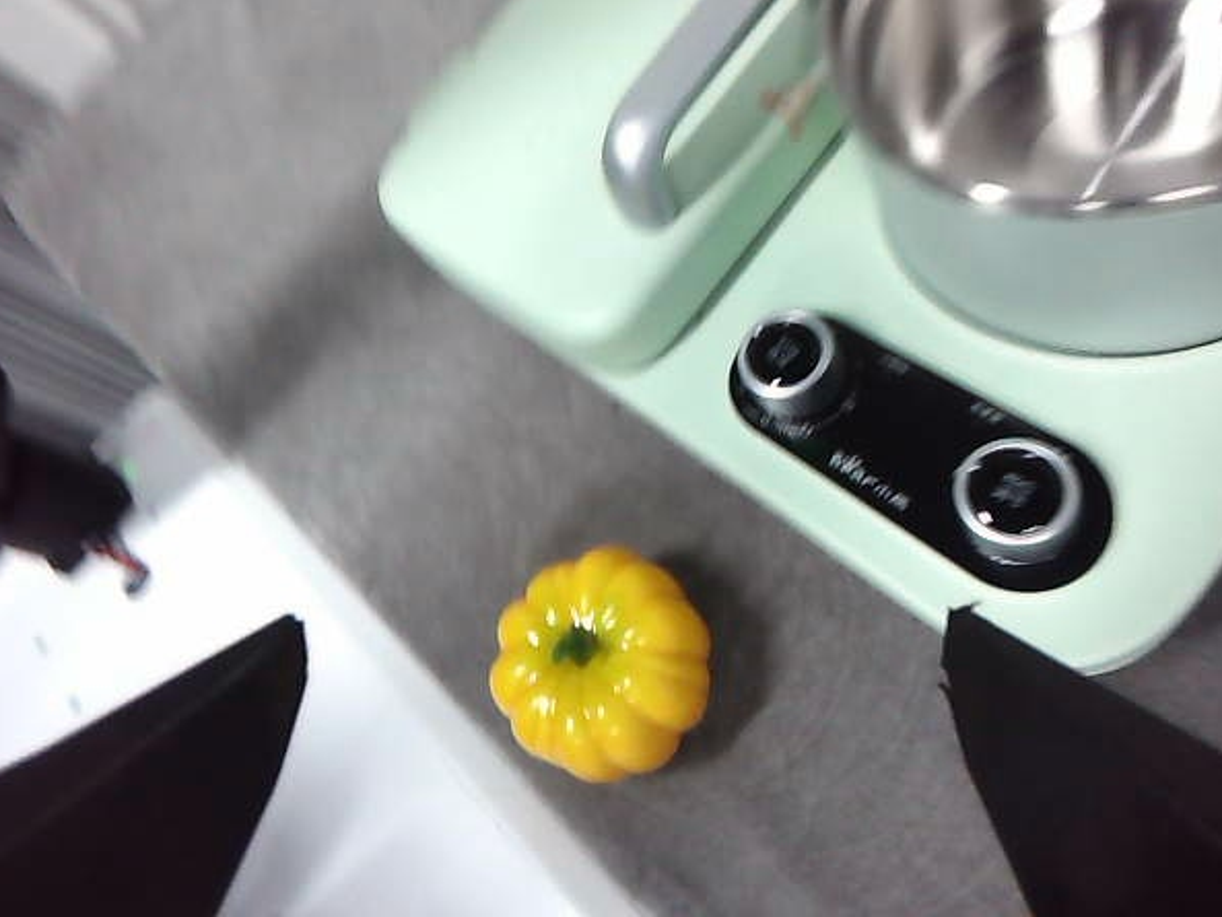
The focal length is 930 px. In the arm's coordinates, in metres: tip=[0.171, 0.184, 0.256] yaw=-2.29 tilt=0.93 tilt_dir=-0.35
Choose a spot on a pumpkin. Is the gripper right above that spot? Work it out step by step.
Pumpkin: at (604, 664)
Spot straight below the gripper: (927, 802)
Error right in the picture ≈ -0.092 m
Error up in the picture ≈ 0.042 m
Picture right, in the arm's axes = (cos(yaw), sin(yaw)) = (cos(-2.29), sin(-2.29)) = (-0.659, -0.752)
Picture up, in the arm's axes = (-sin(yaw), cos(yaw)) = (0.752, -0.659)
Move = error right · picture right + error up · picture up = -0.092 · (-0.659, -0.752) + 0.042 · (0.752, -0.659) = (0.092, 0.042) m
Goal = tip + move = (0.171, 0.184) + (0.092, 0.042) = (0.263, 0.226) m
Length of the move = √(0.092² + 0.042²) = 0.101 m
Lined up (within 0.02 m)? 0.101 ≥ 0.02, so no
